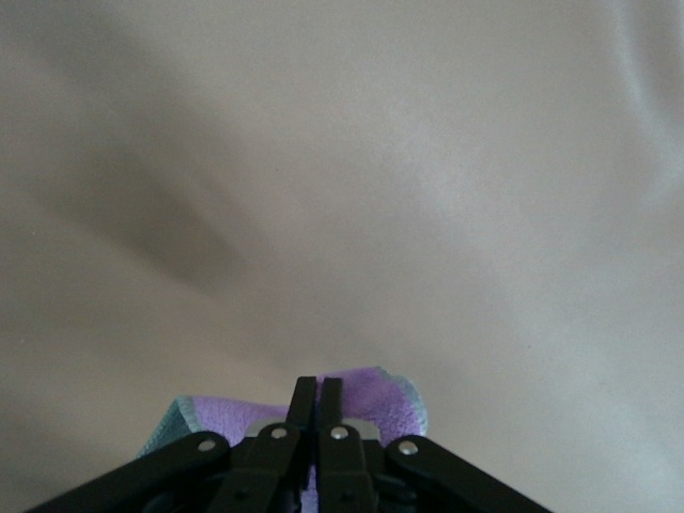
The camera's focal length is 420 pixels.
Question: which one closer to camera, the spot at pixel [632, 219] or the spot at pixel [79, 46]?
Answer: Looks like the spot at pixel [79, 46].

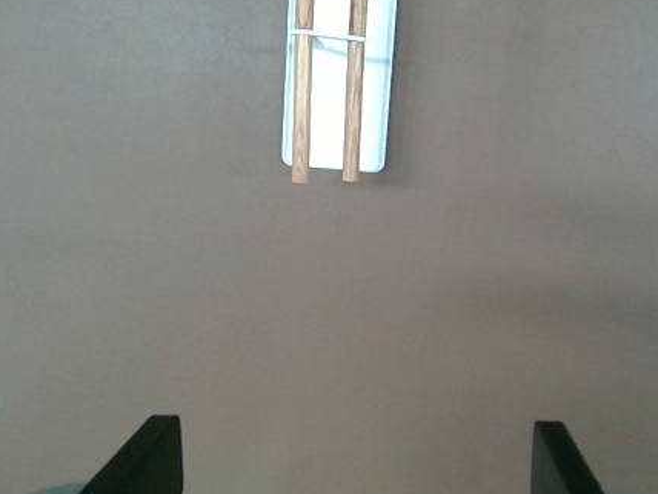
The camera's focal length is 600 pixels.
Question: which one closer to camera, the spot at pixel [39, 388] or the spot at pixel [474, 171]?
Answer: Looks like the spot at pixel [474, 171].

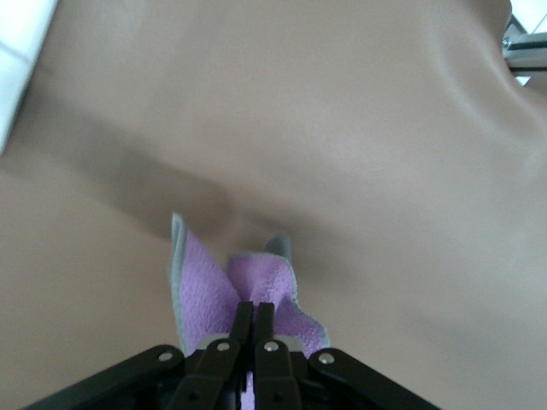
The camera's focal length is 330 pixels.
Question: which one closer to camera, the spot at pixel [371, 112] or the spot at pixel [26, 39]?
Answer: Looks like the spot at pixel [26, 39].

